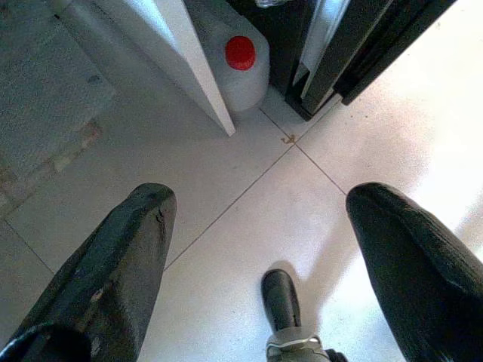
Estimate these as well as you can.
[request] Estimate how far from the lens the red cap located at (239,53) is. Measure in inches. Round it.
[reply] 17 in from the camera.
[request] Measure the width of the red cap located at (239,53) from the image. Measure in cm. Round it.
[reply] About 4 cm, judging by the image.
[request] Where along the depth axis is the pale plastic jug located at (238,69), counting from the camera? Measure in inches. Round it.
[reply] Depth: 18 in.
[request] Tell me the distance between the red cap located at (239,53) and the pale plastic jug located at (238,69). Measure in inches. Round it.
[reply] It comes to 1 in.
